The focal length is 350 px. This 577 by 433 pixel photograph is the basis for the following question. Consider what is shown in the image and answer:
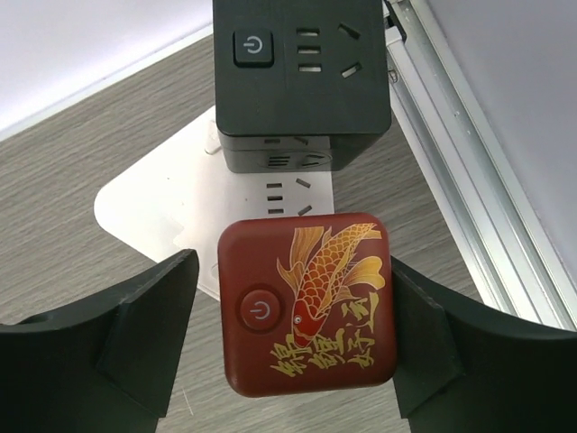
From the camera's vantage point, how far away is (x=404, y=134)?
200 millimetres

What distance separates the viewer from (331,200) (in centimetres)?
19.5

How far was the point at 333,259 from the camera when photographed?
108 millimetres

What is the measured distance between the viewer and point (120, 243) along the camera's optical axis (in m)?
0.22

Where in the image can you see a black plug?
[302,81]

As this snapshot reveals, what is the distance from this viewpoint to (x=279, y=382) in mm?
105

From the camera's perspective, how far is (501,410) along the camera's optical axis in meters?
0.06

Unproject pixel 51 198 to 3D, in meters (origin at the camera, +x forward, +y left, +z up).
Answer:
(0.229, 0.156, 0.012)

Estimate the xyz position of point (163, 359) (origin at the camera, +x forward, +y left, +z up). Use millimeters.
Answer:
(109, 39, -44)

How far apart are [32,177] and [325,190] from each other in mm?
195

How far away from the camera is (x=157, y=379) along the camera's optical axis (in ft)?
0.34

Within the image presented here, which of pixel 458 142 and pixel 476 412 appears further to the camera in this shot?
pixel 458 142

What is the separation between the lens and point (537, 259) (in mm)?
184

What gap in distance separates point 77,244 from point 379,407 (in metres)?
0.20

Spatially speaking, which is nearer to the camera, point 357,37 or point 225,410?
point 357,37

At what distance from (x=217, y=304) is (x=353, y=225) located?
0.414ft

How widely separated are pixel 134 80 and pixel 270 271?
185 mm

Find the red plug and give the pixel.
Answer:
[307, 301]

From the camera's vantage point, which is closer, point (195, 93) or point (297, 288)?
point (297, 288)
